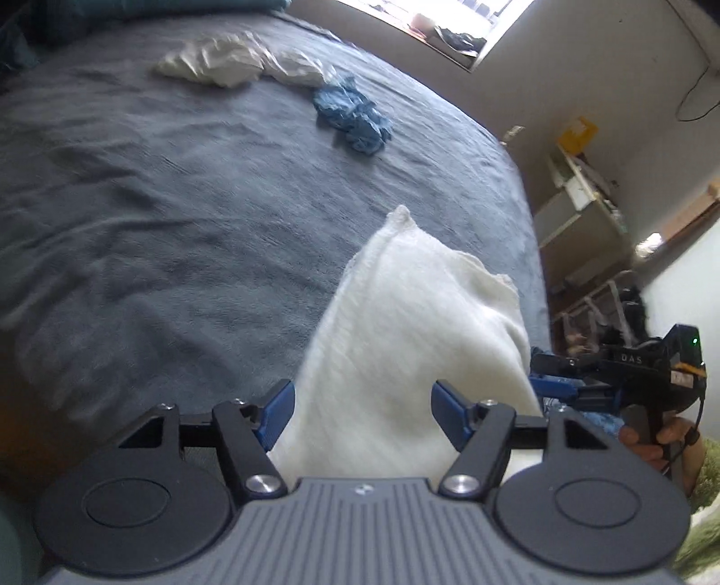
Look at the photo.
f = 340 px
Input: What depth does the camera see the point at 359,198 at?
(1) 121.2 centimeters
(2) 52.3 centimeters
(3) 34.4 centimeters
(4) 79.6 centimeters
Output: (2)
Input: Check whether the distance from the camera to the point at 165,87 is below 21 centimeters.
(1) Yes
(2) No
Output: (2)
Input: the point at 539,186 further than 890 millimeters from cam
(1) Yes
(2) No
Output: (1)
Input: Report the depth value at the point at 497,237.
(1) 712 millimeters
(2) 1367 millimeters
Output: (1)
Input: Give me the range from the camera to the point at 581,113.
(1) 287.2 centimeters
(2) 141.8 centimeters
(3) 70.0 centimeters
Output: (2)
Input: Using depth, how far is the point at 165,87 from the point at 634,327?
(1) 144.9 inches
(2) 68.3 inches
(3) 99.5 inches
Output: (2)
